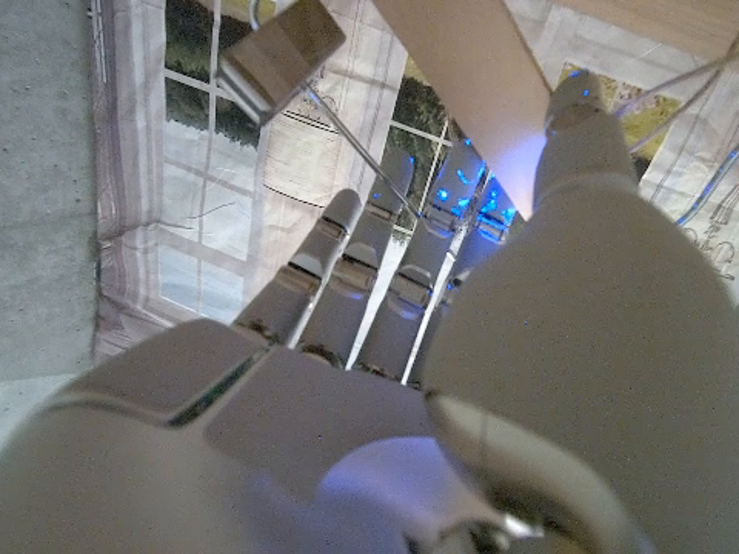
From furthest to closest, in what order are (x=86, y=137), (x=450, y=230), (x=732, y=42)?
1. (x=86, y=137)
2. (x=732, y=42)
3. (x=450, y=230)

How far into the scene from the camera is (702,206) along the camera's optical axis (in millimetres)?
413

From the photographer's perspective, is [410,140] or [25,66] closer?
[410,140]

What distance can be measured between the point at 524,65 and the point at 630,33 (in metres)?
0.439

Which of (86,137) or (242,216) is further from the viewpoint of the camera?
(86,137)

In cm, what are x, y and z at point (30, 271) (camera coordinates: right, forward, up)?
(-59.0, 66.3, 0.7)

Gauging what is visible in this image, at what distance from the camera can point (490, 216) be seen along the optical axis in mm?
137

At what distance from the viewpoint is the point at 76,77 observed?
62.2 cm

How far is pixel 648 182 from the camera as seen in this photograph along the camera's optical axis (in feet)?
1.388

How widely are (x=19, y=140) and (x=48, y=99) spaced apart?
2.96 inches

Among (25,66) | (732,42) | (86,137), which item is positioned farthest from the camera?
(86,137)

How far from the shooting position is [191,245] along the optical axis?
65.3 centimetres

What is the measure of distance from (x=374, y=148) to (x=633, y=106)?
0.338m

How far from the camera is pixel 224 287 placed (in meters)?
0.663

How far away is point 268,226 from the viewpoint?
0.596m

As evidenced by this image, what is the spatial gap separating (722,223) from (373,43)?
1.685 ft

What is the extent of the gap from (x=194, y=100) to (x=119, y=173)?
0.204m

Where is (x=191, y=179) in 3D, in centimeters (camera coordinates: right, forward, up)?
(-29.5, 61.3, 15.1)

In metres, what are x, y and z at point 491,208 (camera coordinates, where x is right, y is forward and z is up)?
(0.051, 0.138, 0.026)

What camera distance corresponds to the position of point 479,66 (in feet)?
0.357

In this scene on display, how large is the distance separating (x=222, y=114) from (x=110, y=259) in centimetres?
37.5

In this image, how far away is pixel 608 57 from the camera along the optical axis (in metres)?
0.400
